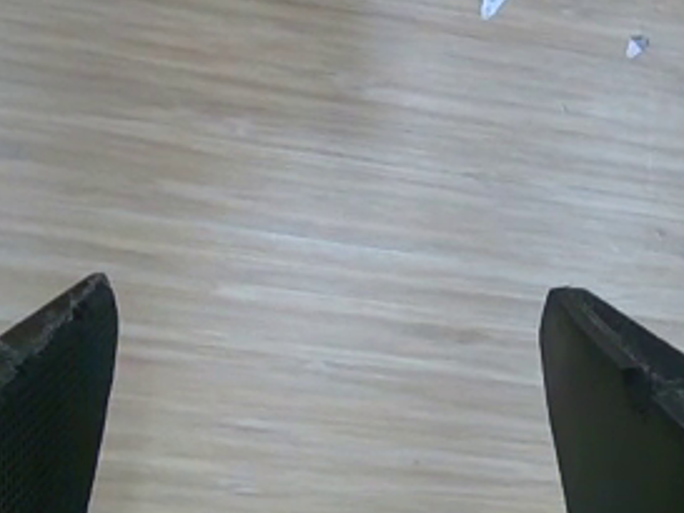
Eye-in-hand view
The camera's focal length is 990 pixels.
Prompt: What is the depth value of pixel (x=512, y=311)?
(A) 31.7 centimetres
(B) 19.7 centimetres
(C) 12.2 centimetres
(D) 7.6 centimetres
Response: A

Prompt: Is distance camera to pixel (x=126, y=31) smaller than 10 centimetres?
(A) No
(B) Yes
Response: A

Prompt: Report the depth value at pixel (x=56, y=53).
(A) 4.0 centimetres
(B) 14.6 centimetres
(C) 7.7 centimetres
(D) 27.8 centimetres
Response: D

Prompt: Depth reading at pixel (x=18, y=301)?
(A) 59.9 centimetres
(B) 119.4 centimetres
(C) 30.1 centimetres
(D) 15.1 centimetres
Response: C

